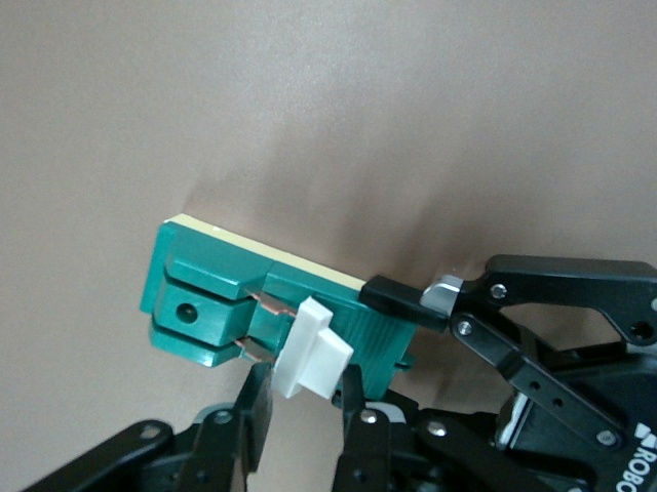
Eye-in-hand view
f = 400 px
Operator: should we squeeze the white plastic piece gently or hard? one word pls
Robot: Gently.
Operator: Tell me if point (307, 19) is farther away than point (312, 398).
Robot: No.
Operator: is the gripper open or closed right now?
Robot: It's partly open, with its fingers spread apart.
Operator: From point (307, 19), how far is the load switch at (206, 297), in centimetres? Number only.
Robot: 12.1
Operator: What's the depth to the load switch at (206, 297), in centimetres? Number only.
Robot: 14.8
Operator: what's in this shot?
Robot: A teal-green plastic device with a white lever-like piece sits among black robot gripper fingers over a plain beige-grey surface.
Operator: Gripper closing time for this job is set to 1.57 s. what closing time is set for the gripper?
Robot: The closing time is set to 1.57 s.
